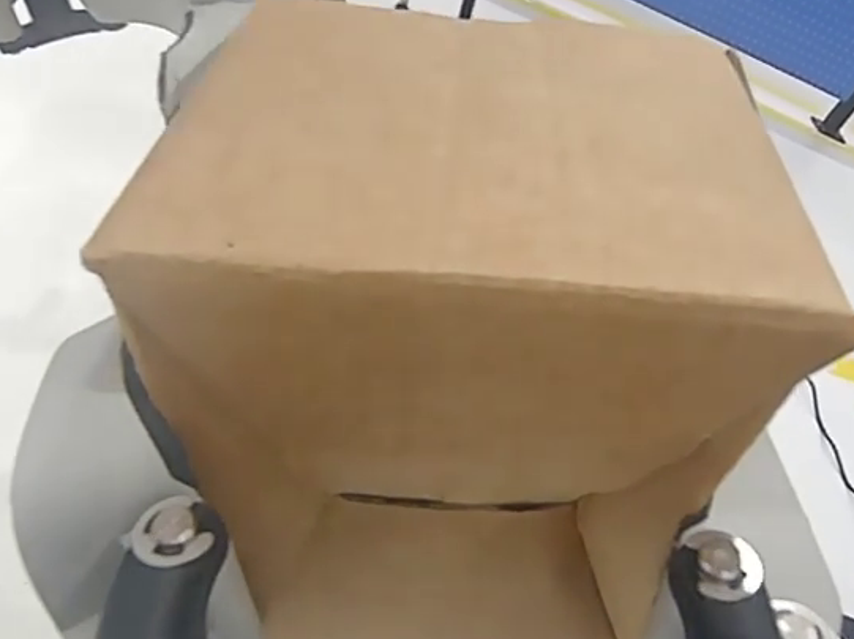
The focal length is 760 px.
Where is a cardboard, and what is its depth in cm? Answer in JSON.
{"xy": [464, 306], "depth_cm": 7.4}
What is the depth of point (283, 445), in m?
0.093
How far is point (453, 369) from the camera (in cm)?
8.2
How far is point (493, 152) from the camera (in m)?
0.087
